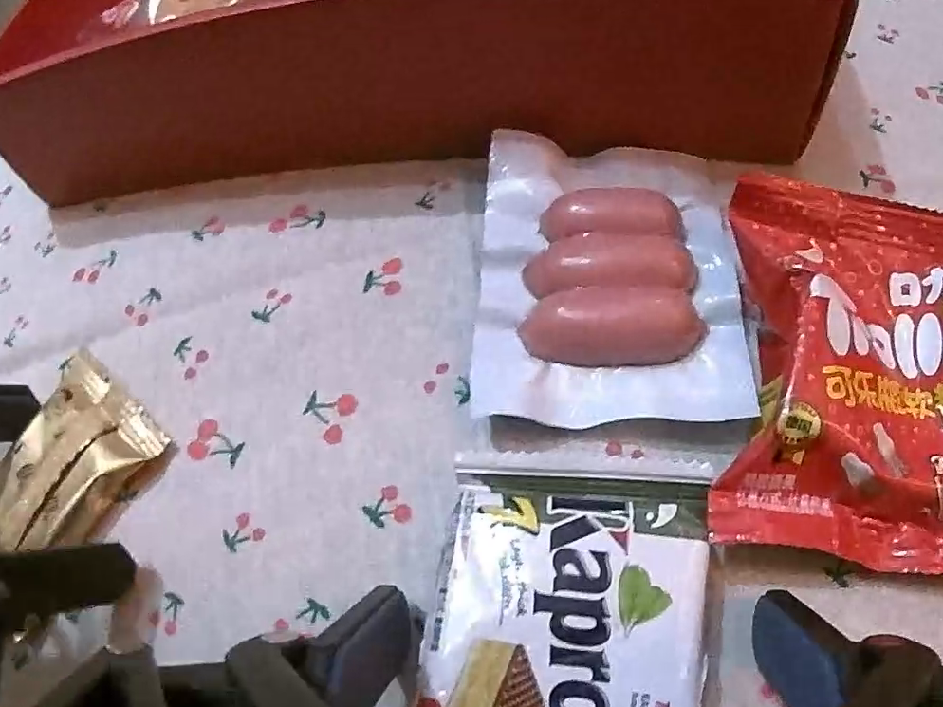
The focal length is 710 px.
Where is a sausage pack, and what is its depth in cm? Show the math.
Position in the image: (607, 293)
Endpoints: (482, 274), (739, 297)
Apparent span = √((739 − 482)² + (297 − 274)²) = 258 px
Actual span ≈ 6.8 cm
Distance = focal length × actual span ÷ apparent span = 710 × 6.8 ÷ 258 = 18.7 cm
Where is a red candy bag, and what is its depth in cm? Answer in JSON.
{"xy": [859, 465], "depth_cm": 14.7}
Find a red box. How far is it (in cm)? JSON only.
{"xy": [707, 63], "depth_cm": 16.8}
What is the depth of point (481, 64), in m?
0.170
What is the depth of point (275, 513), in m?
0.168
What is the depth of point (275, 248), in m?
0.197
